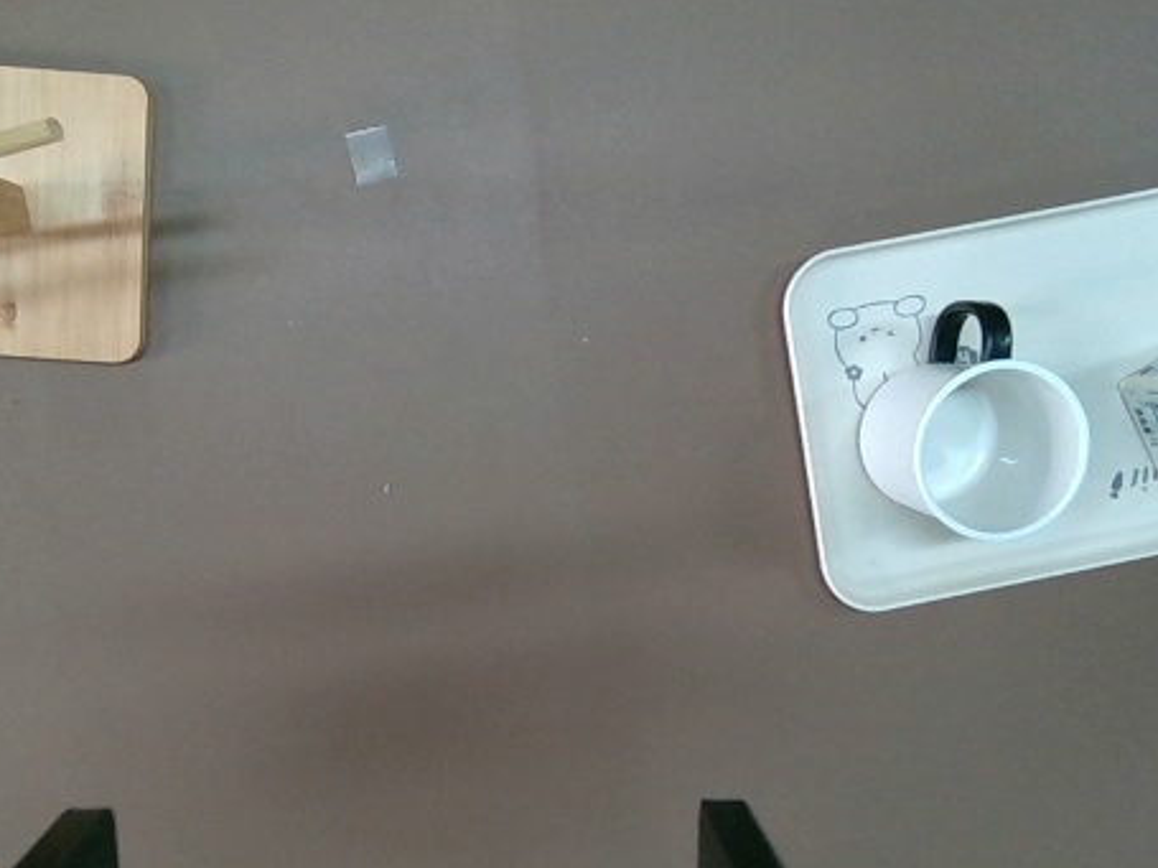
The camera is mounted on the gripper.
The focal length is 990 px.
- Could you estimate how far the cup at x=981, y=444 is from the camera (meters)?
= 0.595
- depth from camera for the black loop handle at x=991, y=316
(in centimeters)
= 55.2
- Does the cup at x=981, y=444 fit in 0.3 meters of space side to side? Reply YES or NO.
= YES.
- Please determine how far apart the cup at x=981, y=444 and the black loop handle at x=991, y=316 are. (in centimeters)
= 8.5
